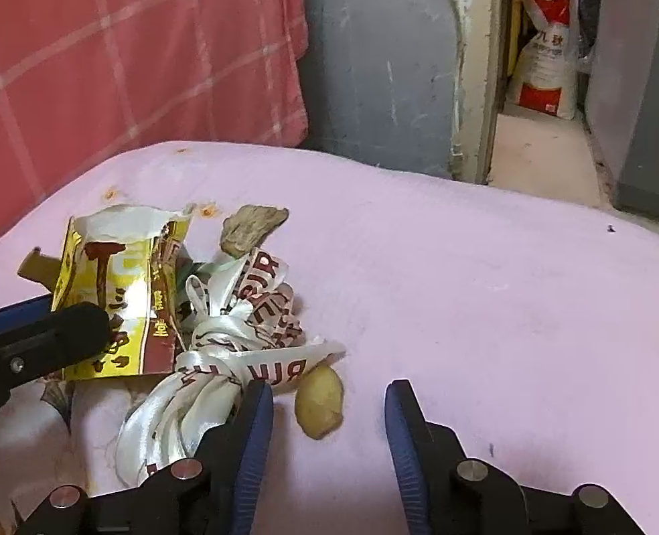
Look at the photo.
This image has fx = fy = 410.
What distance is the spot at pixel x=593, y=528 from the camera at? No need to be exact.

2 in

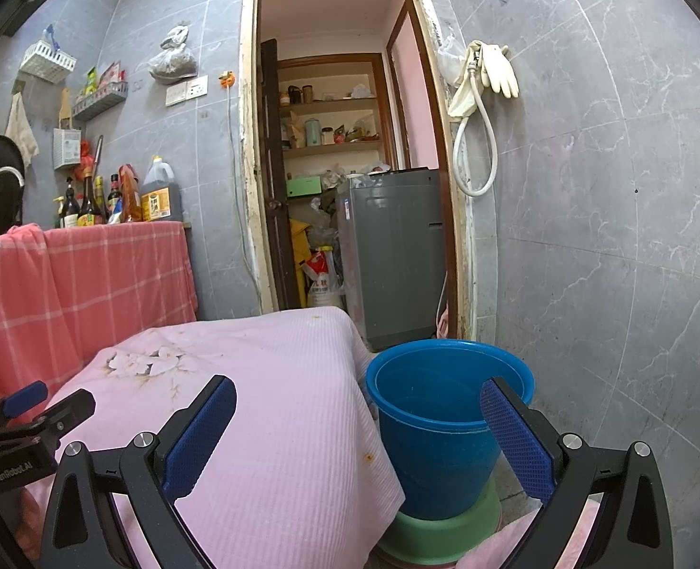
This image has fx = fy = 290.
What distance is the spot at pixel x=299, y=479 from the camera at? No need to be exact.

7 in

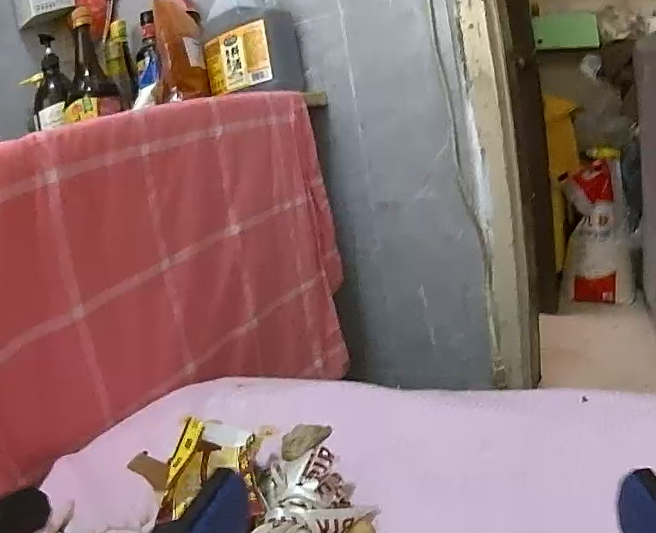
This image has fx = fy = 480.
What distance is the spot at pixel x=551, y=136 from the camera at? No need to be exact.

53 in

